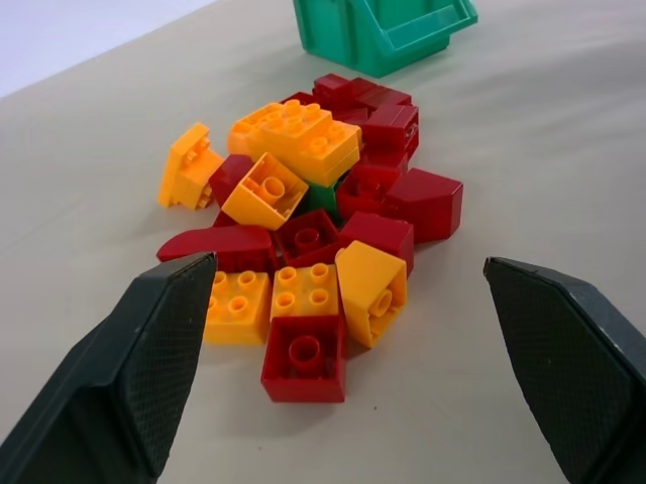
Question: Which lies at the greater depth: pixel (333, 143) or pixel (124, 349)?
Answer: Pixel (333, 143)

Question: How far back from the lens is pixel (367, 279), in millimeters? A rough figure will do. Write numbers in words.
Answer: One hundred sixty-two millimetres

Question: In this picture, how far from the camera is pixel (580, 327), in millimeters? A rough figure will do. Write numbers in words.
Answer: Sixty-seven millimetres

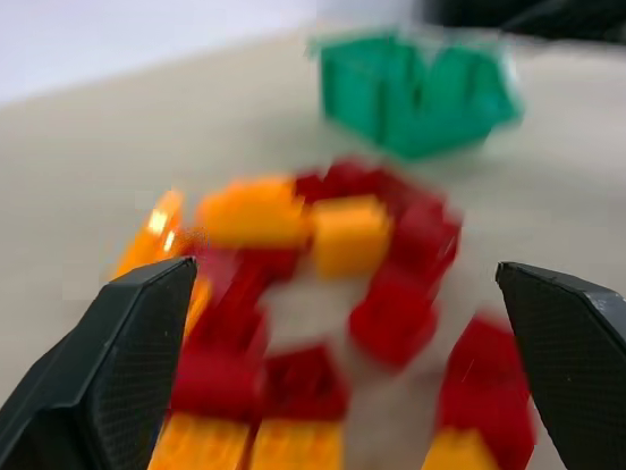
Question: Which lies at the greater depth: pixel (260, 361) or pixel (455, 468)?
Answer: Pixel (260, 361)

Question: How far back from the lens is pixel (271, 324), in millimeters? A rough figure will do. Write numbers in words.
Answer: Two hundred sixteen millimetres

Question: In this picture, how far from the camera is pixel (223, 223), in millimeters? A rough figure will do. Write numbers in words.
Answer: Two hundred thirty-five millimetres

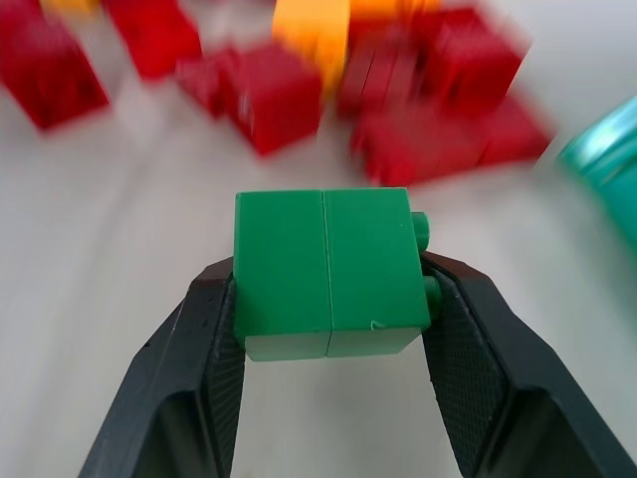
Question: Which lies at the greater depth: pixel (276, 168) or pixel (93, 270)?
Answer: Pixel (276, 168)

Question: How far back from the lens is pixel (506, 86), in millimeters? A rough figure will do. Write numbers in words.
Answer: One hundred sixty-five millimetres

Question: In this picture, how far from the camera is pixel (89, 249), in millimeters? A rough figure will do. Write numbers in words.
Answer: One hundred thirty-six millimetres

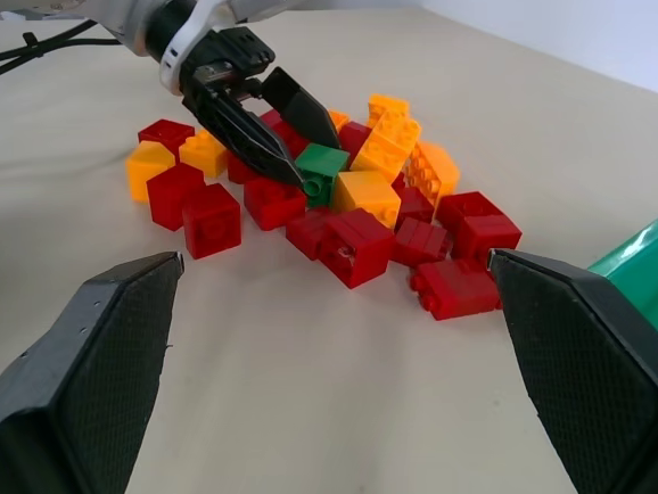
Question: Which lies at the greater depth: pixel (280, 223) or pixel (535, 365)?
Answer: Pixel (280, 223)

Question: How far back from the lens is pixel (227, 434), in millimeters? A rough figure will do. Write numbers in words.
Answer: One hundred eighty-four millimetres

Question: In this picture, how far from the camera is pixel (470, 340), in millimeters? A rough figure will do. Write numbers in words.
Answer: Two hundred thirty-nine millimetres

